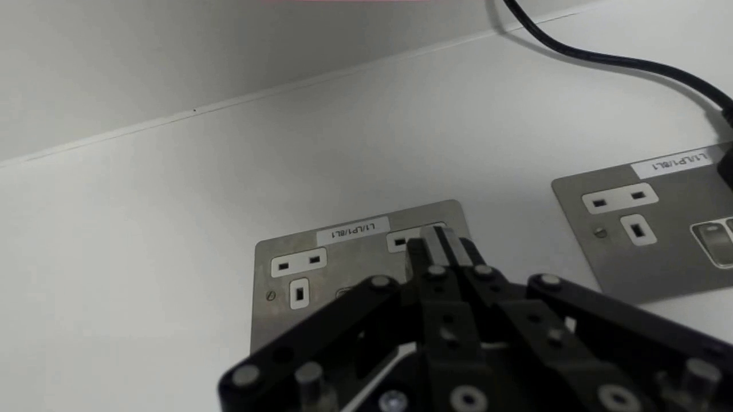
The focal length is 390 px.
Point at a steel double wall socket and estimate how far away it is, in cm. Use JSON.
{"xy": [358, 255], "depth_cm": 25.6}
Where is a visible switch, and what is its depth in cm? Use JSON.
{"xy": [716, 243], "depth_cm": 21.1}
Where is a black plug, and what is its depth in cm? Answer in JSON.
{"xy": [725, 165], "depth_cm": 22.7}
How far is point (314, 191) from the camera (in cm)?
29.5
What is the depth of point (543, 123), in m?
0.281
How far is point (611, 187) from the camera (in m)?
0.242
